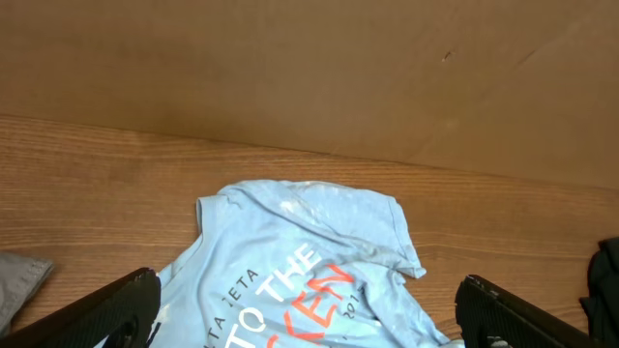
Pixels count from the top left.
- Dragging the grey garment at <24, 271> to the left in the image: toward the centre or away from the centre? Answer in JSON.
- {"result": "away from the centre"}
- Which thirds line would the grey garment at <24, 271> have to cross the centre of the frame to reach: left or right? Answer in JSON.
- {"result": "right"}
